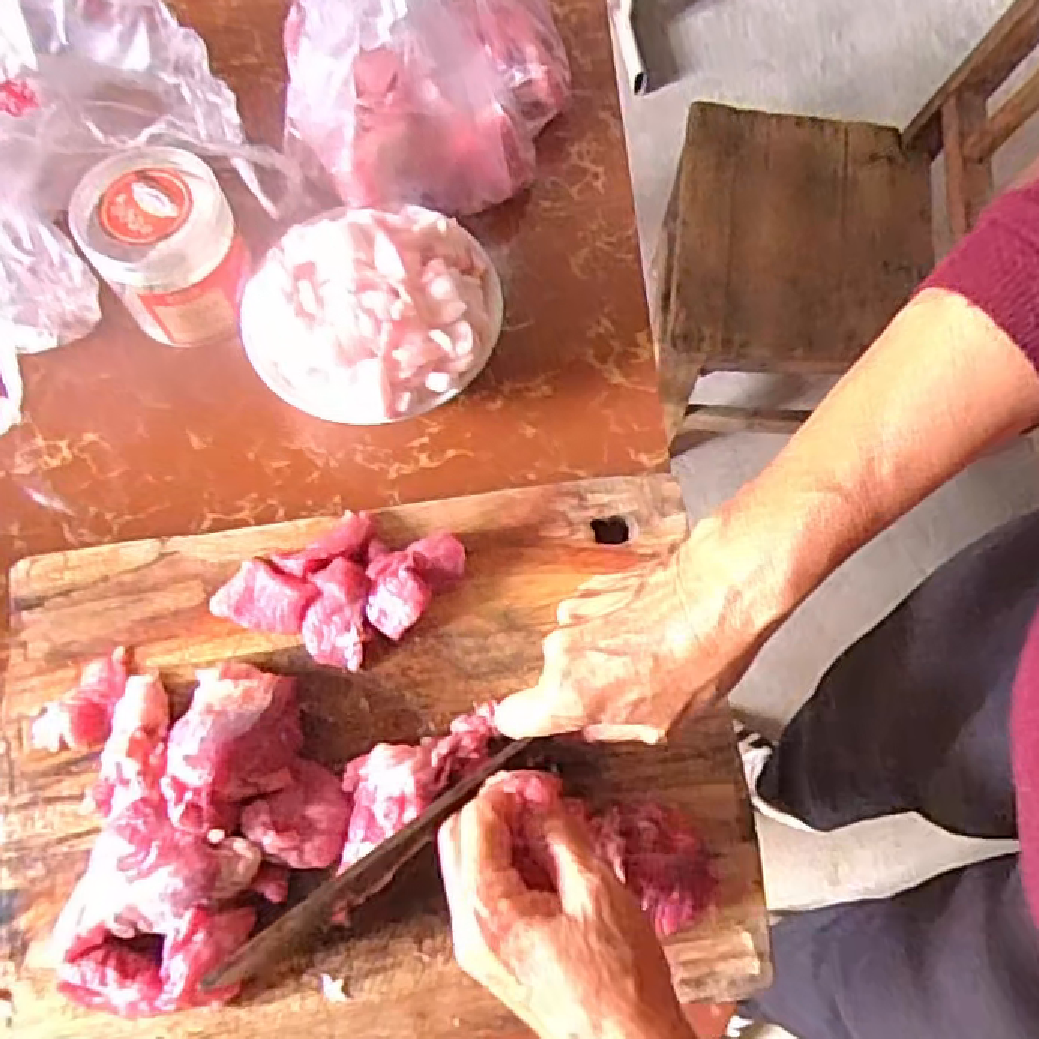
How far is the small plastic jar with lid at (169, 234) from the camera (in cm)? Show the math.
Endpoints: (117, 153), (211, 341)
Physical span ≈ 12.9 cm
Span in pixels = √((211 − 117)² + (341 − 153)²) = 210 px
Focal length ≈ 870 px
Depth = focal length × physical span / span in pixels = 870 × 12.9 / 210 = 53.4 cm
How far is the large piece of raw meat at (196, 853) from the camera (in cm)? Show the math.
Endpoints: (207, 668), (207, 1004)
Physical span ≈ 16.4 cm
Span in pixels = 1004 − 668 = 336 px
Depth = focal length × physical span / span in pixels = 870 × 16.4 / 336 = 42.5 cm
